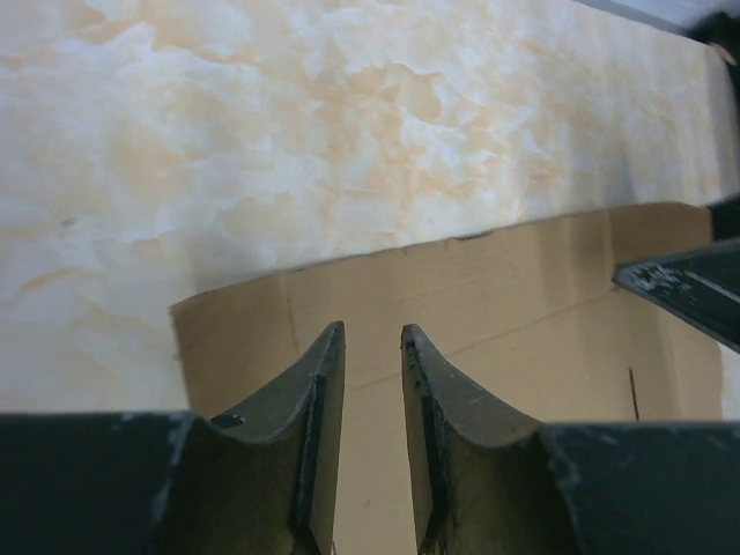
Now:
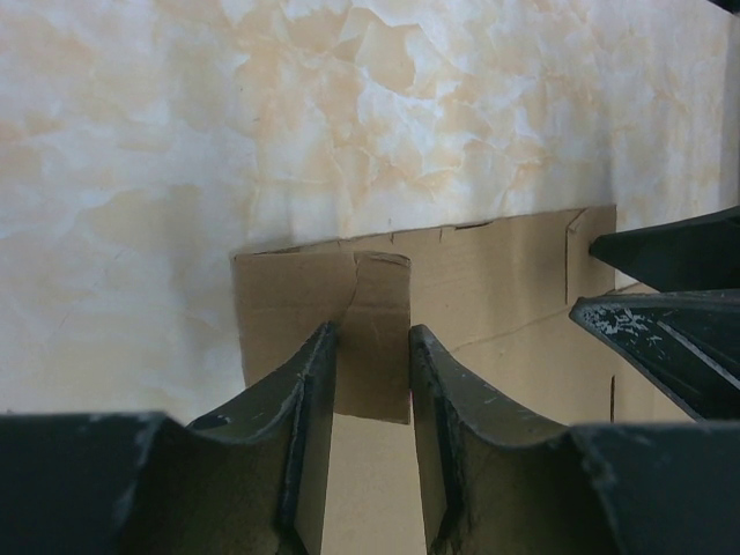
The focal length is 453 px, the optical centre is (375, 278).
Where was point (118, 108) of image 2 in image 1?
[240, 141]
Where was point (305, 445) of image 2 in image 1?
on the gripper
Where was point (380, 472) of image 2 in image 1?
hidden
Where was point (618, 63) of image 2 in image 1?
[606, 90]
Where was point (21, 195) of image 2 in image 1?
[182, 202]
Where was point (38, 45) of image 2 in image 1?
[194, 103]
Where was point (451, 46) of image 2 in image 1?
[466, 86]
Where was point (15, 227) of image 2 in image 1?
[179, 223]
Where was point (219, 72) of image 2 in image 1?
[303, 114]
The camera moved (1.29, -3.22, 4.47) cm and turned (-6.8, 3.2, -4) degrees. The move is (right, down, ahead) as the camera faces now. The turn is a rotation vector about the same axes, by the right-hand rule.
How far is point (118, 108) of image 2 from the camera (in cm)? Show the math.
Match in image 1: (240, 141)
Lens distortion: small
With the camera's turn undone = (240, 141) rotated by (6.8, -3.2, 4) degrees = (217, 66)
Disparity in x = 217 - 118 = 99 px
Pixels from centre = 217 - 375 = -158 px
Depth = (focal length × move right - pixels from centre × move ahead) / disparity = (453 × 1.29 - (-158) × 4.47) / 99 = (584.37 - (-706.26)) / 99 = 1290.63 / 99 = 13.0 cm
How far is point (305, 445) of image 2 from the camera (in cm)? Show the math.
Match in image 1: it moves with the camera, so can't triangulate
Estimated depth ≈ 7.8 cm
